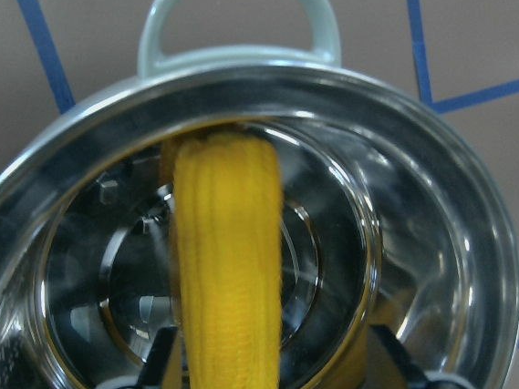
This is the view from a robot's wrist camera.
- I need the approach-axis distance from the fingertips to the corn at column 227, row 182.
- Approximately 0.026 metres.
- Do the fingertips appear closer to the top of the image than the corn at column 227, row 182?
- No.
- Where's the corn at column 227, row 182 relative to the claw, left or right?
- Left, I think.
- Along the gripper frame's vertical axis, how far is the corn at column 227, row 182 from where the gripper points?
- You'd move 0.060 metres up.
